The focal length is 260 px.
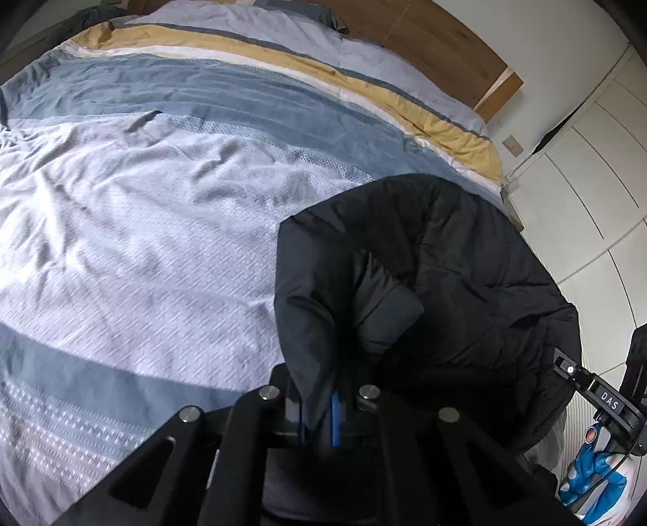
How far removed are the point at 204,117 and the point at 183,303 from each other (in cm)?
28.5

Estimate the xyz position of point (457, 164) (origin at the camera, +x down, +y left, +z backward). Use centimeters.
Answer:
(-33.6, -45.1, -74.7)

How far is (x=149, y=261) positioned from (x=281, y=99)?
40.2cm

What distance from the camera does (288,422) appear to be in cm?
6.6

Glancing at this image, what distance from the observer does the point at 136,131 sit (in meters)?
0.245

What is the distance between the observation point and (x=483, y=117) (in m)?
0.979

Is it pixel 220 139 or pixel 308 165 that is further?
pixel 308 165

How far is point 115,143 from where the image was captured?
222 mm

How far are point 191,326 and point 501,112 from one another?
163.5 cm

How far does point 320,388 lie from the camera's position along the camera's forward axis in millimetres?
84

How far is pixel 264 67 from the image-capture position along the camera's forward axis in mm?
492

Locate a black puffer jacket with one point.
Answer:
(449,260)

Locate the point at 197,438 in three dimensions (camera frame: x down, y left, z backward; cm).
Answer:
(4.8, 3.4, -5.2)

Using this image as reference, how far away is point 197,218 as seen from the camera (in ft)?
0.751

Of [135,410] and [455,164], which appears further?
[455,164]

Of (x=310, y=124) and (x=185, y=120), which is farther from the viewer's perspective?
(x=310, y=124)

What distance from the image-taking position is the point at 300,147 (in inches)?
14.18

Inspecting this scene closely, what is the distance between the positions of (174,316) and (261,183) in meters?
0.180
